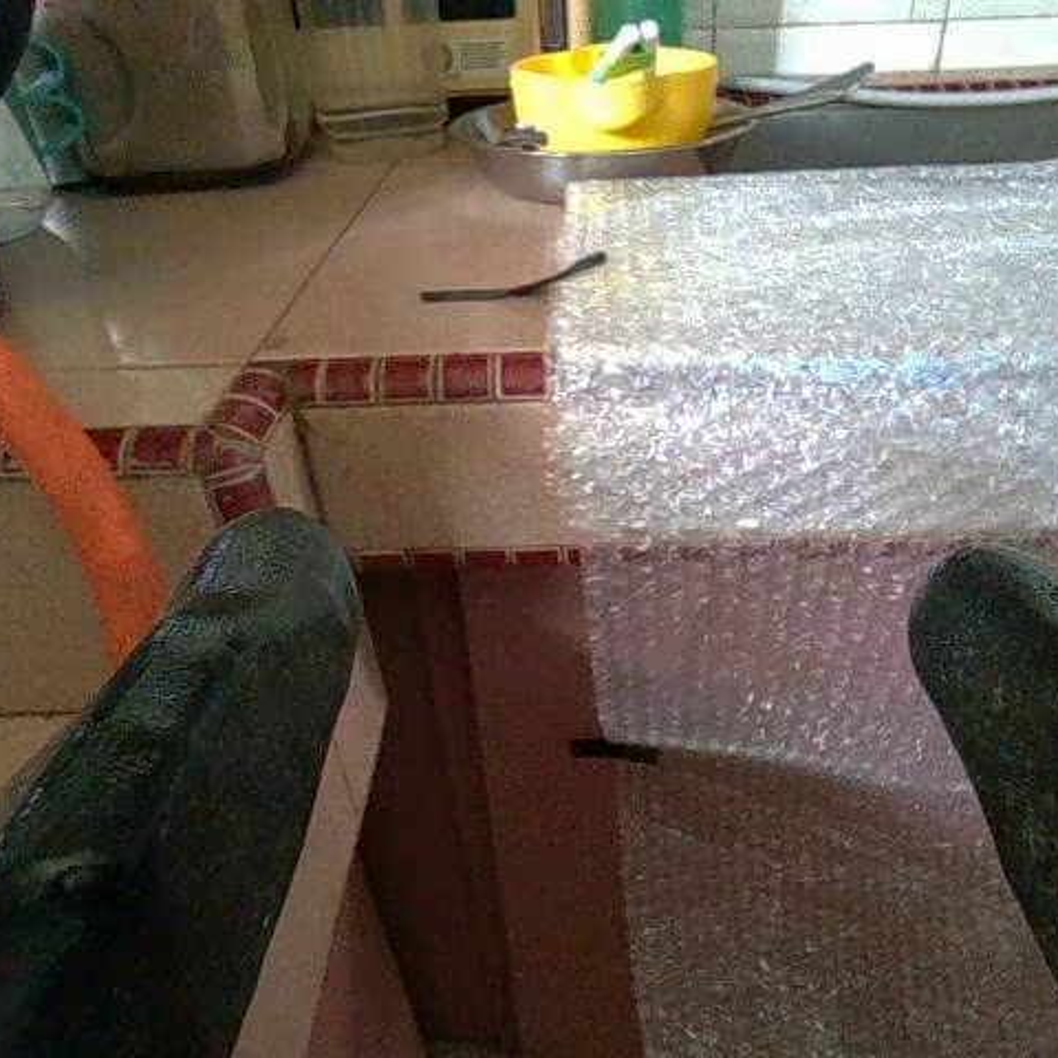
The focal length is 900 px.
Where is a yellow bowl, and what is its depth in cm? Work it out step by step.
Location: (635, 111)
Edges: (514, 98), (713, 98)
Apparent size = 713 − 514 = 199 px
True size ≈ 10.3 cm
Depth = focal length × true size ÷ apparent size = 900 × 10.3 ÷ 199 = 46.6 cm
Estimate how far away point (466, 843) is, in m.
0.549
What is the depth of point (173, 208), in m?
0.503
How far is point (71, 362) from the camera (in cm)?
33.7
